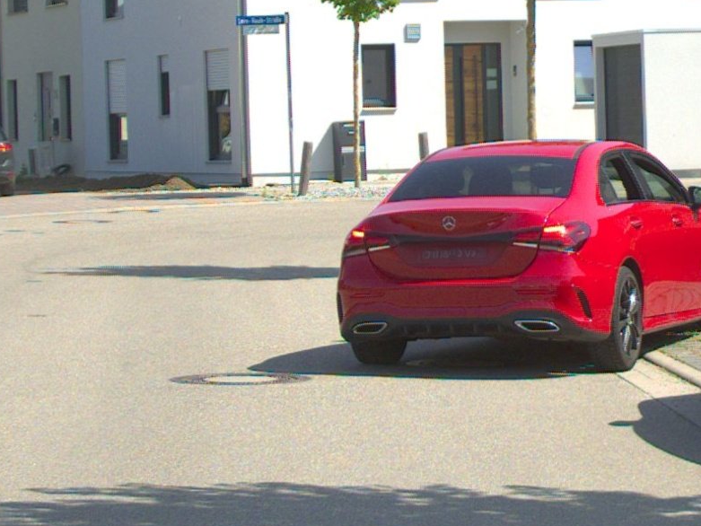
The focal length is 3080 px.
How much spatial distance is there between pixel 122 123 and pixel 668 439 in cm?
5213

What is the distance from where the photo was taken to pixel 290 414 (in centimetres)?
1658

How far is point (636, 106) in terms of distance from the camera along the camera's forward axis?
56.5 meters

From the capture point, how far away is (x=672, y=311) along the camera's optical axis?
19548 mm

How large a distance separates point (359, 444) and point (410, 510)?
2574 mm

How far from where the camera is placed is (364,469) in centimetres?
1392

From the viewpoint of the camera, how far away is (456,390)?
1778 centimetres

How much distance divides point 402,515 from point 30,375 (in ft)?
22.2

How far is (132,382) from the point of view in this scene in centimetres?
1820

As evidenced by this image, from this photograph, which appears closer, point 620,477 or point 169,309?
point 620,477

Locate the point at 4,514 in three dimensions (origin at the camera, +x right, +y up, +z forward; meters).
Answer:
(-1.37, -0.99, 12.32)

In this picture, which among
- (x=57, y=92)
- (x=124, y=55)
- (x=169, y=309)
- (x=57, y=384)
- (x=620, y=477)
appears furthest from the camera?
(x=57, y=92)

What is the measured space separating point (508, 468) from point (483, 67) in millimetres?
45412

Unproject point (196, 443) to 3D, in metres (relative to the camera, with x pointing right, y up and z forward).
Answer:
(-0.75, -0.88, 15.08)

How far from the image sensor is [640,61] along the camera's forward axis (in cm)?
5664

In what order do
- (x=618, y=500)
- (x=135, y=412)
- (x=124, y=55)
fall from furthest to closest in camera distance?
(x=124, y=55) > (x=135, y=412) > (x=618, y=500)

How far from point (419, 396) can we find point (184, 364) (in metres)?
2.51

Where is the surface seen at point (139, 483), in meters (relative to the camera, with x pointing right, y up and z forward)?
(-0.92, -0.95, 13.46)

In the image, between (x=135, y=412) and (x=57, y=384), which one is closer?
(x=135, y=412)

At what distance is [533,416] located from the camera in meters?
16.4

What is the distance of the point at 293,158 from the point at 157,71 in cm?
817

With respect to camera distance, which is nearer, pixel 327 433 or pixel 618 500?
pixel 618 500

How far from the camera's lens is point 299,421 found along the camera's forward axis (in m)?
16.1
